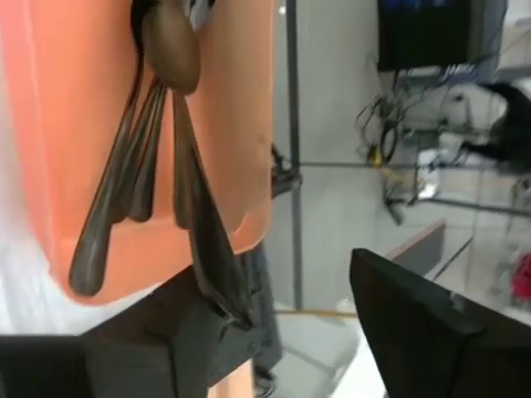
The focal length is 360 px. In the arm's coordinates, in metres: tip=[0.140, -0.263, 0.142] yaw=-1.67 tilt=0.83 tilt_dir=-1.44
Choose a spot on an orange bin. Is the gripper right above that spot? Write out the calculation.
Orange bin: pixel (68, 38)
Going straight down, the gripper lands at: (94, 202)
Gap right in the image ≈ -0.008 m
Gap up in the image ≈ 0.086 m
Image right, in the arm's axes = (cos(yaw), sin(yaw)) = (cos(-1.67), sin(-1.67)) = (-0.099, -0.995)
Image up, in the arm's axes = (-sin(yaw), cos(yaw)) = (0.995, -0.099)
Move = gap right × image right + gap up × image up = -0.008 × (-0.099, -0.995) + 0.086 × (0.995, -0.099) = (0.086, -0.001) m
Goal = tip + move = (0.140, -0.263) + (0.086, -0.001) = (0.226, -0.264) m
Distance to move = √(0.086² + (-0.001)²) = 0.086 m
Lined up (within 0.02 m)? 0.086 ≥ 0.02, so no
